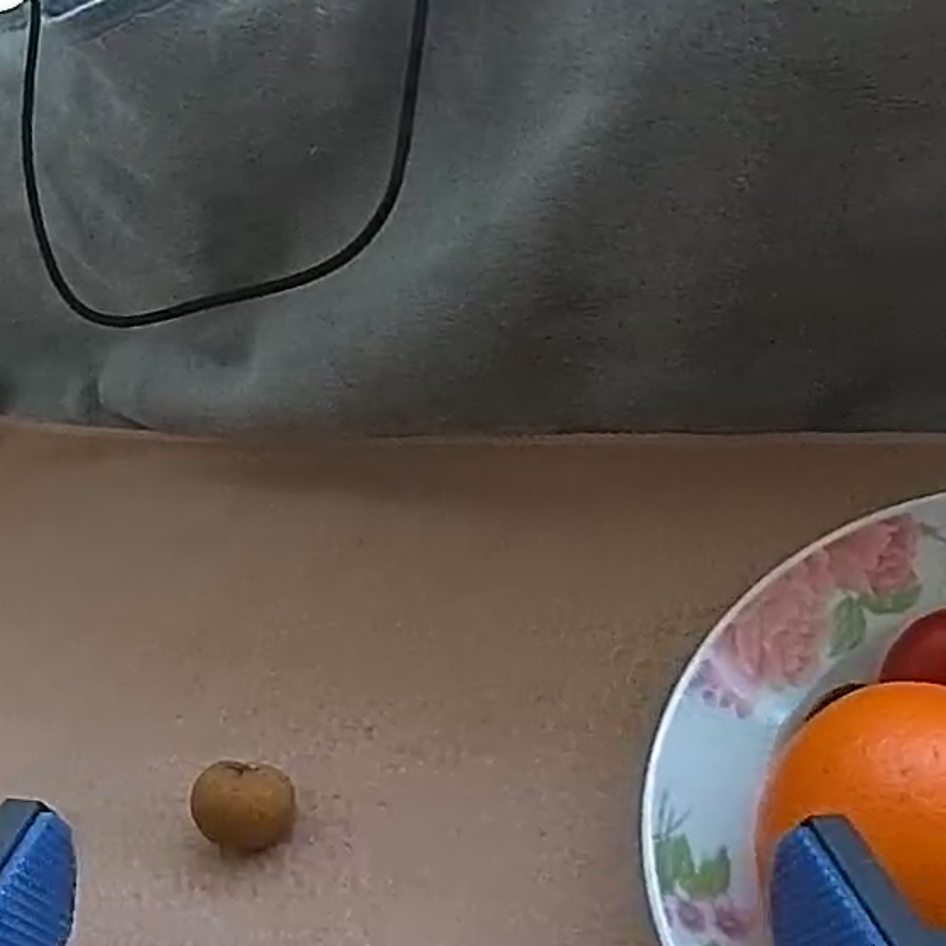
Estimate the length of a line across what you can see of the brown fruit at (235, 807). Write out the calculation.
True size ≈ 2.9 cm
Endpoints: (190, 807), (297, 807)
Size in the image = 297 - 190 = 107 px
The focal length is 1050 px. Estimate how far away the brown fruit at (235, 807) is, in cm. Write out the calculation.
Depth = focal length * true size / size in the image = 1050 * 2.9 / 107 = 28.5 cm
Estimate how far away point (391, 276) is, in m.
0.318
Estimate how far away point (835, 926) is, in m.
0.094
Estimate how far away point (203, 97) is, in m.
0.301
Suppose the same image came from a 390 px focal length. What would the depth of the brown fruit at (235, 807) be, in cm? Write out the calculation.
Depth = focal length * true size / size in the image = 390 * 2.9 / 107 = 10.6 cm
